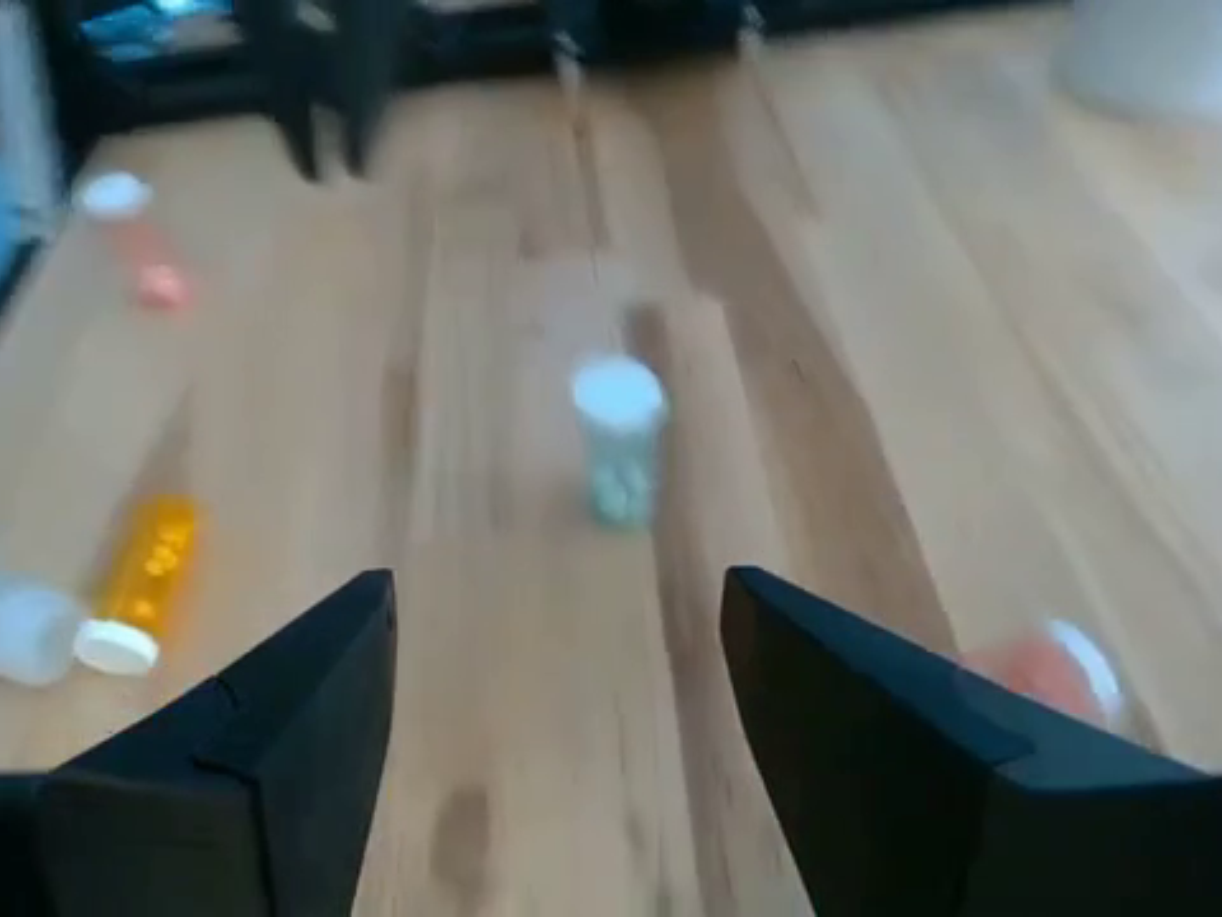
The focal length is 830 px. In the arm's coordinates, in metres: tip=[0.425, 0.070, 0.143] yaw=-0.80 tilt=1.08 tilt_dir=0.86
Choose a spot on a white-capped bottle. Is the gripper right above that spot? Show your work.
White-capped bottle: pixel (614, 439)
Going straight down, the gripper lands at: (623, 890)
Offset right in the image ≈ 0.011 m
Offset up in the image ≈ 0.118 m
Image right, in the arm's axes = (cos(yaw), sin(yaw)) = (cos(-0.80), sin(-0.80)) = (0.697, -0.717)
Image up, in the arm's axes = (-sin(yaw), cos(yaw)) = (0.717, 0.697)
Move = offset right × image right + offset up × image up = 0.011 × (0.697, -0.717) + 0.118 × (0.717, 0.697) = (0.092, 0.074) m
Goal = tip + move = (0.425, 0.070) + (0.092, 0.074) = (0.517, 0.144) m
Length of the move = √(0.092² + 0.074²) = 0.118 m
Lined up (within 0.02 m)? 0.118 ≥ 0.02, so no
